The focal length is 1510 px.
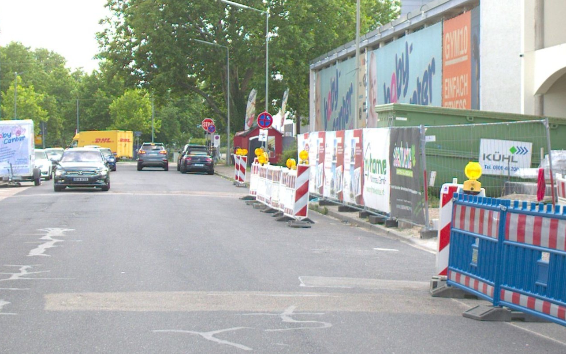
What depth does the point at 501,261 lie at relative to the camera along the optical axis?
14587 millimetres

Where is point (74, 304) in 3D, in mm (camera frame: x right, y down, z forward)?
(-1925, 1168, 13908)

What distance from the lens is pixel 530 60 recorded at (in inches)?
2068

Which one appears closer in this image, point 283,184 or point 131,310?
point 131,310

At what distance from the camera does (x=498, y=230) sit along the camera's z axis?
48.9ft

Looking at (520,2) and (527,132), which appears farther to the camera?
(520,2)

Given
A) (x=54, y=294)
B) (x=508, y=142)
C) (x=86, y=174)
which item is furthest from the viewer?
(x=86, y=174)

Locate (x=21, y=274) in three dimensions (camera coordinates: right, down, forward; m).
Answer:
(-2.92, 1.08, 16.85)

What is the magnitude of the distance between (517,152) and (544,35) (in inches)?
263

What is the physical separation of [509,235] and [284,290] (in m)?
2.53

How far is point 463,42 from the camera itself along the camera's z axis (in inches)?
2324

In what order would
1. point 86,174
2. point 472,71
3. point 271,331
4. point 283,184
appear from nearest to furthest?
point 271,331, point 283,184, point 86,174, point 472,71

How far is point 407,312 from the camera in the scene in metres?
13.9

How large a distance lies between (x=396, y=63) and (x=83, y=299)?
6074cm

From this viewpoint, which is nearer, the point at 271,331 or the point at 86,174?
the point at 271,331

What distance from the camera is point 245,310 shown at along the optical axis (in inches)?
534

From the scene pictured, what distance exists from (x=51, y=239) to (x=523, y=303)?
10.2 metres

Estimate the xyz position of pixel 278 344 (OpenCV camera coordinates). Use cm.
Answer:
(-4, 125, 1131)

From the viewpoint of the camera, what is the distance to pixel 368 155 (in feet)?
115

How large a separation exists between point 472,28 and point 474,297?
42.8 m

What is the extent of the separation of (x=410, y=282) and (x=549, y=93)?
101 feet

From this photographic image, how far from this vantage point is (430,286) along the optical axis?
1658 cm

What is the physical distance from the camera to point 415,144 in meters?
29.1
